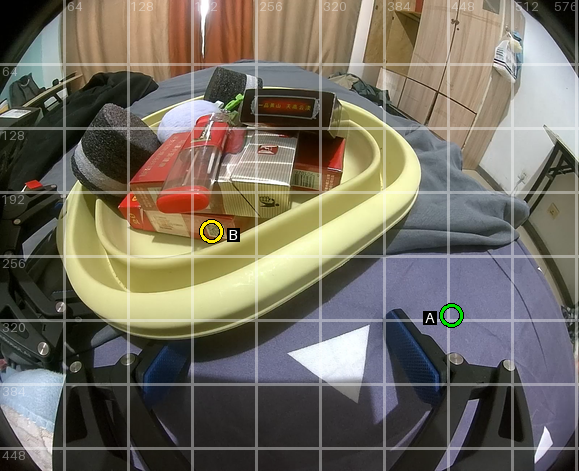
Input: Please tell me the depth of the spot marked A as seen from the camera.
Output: approximately 11 cm
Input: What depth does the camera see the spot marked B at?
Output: approximately 12 cm
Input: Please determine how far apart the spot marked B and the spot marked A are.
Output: approximately 16 cm
